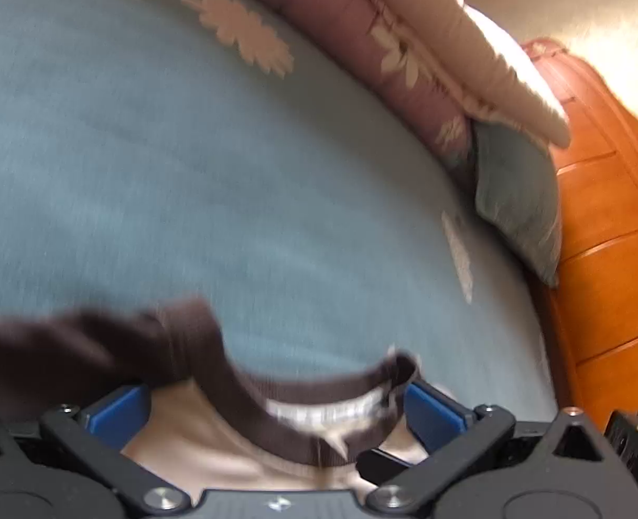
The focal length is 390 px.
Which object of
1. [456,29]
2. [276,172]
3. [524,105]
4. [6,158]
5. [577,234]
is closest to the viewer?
[6,158]

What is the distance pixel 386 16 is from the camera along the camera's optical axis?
1.736 feet

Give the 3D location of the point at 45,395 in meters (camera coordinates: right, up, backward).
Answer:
(-0.087, -0.042, -0.097)

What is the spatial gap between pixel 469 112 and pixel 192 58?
23.87 inches

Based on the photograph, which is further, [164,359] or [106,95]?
[106,95]

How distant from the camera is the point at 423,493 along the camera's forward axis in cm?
6.0

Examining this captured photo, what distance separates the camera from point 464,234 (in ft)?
1.99

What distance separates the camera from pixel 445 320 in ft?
1.27

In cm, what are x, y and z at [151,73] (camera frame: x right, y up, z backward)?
(-10.4, 12.3, -21.7)

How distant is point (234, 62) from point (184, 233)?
0.659 feet

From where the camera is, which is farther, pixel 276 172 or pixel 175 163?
pixel 276 172

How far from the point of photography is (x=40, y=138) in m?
0.14

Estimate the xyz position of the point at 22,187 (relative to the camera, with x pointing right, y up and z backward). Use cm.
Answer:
(-12.0, 3.3, -12.5)

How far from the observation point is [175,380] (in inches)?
5.45

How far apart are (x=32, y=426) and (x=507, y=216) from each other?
767mm

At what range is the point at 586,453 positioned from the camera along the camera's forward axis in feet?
0.23

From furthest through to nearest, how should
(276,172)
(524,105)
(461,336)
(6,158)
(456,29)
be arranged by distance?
(524,105), (456,29), (461,336), (276,172), (6,158)

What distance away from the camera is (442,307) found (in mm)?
396

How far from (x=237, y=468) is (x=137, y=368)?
0.06 metres

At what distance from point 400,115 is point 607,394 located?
0.77 metres

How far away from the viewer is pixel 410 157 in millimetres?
567

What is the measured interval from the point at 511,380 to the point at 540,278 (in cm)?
46.5

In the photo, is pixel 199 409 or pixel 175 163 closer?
pixel 199 409
